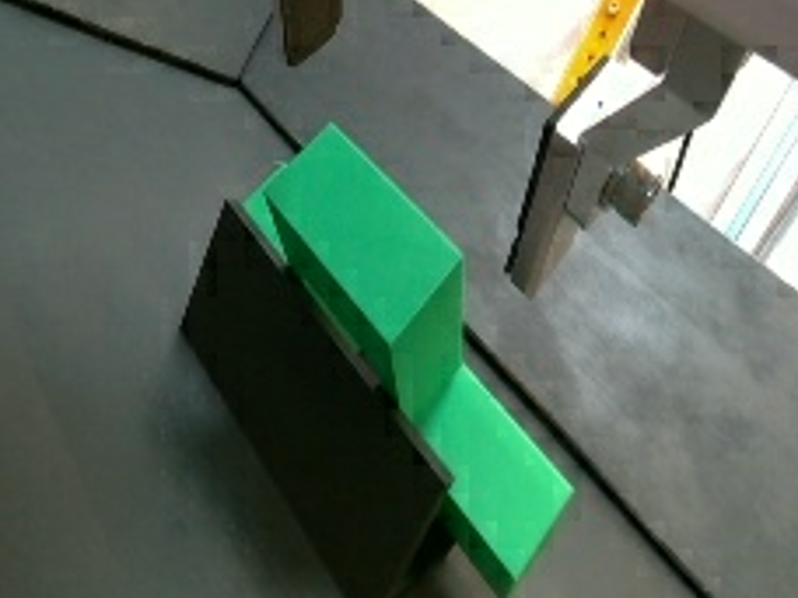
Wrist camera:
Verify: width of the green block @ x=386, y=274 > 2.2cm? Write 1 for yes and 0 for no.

1

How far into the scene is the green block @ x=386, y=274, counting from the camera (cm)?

approximately 15.9cm

